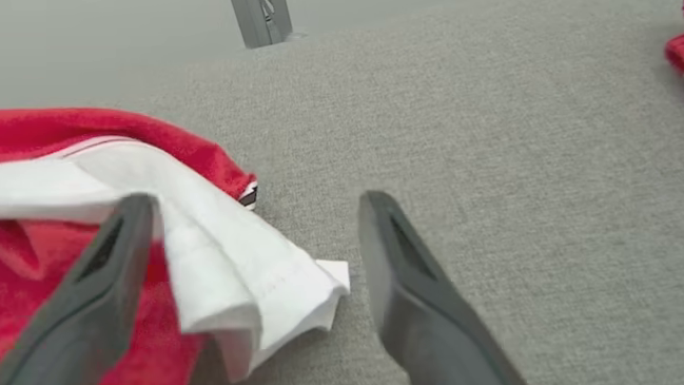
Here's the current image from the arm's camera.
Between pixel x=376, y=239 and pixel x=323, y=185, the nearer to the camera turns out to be pixel x=376, y=239.
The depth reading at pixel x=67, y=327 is 0.07 m.
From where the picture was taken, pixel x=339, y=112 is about 0.28 m away.
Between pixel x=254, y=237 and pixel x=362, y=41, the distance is 0.23 m.
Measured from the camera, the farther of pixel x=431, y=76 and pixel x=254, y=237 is pixel x=431, y=76.
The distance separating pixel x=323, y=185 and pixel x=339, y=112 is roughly 0.06 m.
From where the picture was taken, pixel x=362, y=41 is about 0.36 m away.
